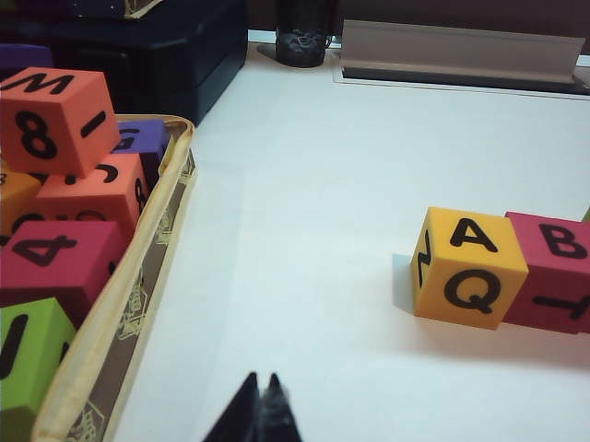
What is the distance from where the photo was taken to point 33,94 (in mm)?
242

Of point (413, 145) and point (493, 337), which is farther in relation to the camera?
point (413, 145)

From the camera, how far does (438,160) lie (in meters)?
0.42

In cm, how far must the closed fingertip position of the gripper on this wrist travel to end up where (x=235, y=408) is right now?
1.2

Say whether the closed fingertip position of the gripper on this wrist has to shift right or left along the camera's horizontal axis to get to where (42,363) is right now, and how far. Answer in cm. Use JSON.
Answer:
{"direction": "left", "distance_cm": 9.0}

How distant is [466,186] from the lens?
0.39 meters

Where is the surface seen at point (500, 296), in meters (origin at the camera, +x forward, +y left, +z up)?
(0.241, -0.113, -0.042)

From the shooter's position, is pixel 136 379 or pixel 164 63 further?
pixel 164 63

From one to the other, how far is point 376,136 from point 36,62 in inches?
12.46

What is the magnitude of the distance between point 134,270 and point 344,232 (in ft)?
0.53

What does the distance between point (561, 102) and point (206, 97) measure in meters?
0.47

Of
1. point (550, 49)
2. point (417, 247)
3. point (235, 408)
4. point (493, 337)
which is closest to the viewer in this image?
point (235, 408)

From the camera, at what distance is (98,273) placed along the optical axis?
8.26 inches

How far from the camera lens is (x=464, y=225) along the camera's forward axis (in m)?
0.26

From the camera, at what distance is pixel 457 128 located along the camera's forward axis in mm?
485

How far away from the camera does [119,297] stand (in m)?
0.20

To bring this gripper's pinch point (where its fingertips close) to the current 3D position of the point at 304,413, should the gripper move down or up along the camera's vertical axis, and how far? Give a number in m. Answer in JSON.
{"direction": "down", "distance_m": 0.058}

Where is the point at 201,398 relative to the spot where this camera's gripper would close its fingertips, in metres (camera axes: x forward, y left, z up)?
(0.117, 0.042, -0.051)

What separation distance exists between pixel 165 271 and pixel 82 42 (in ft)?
0.78

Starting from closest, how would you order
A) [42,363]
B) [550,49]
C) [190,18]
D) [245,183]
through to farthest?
[42,363] → [245,183] → [190,18] → [550,49]

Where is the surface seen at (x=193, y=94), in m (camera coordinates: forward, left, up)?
(0.415, 0.109, 0.127)

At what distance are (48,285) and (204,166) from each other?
21.2 centimetres

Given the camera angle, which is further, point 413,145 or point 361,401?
point 413,145

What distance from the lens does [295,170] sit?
39.0 centimetres

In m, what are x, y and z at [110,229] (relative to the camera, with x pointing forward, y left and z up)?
(0.229, 0.105, -0.004)

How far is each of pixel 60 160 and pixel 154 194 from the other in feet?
0.19

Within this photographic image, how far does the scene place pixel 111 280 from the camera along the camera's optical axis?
0.679 feet
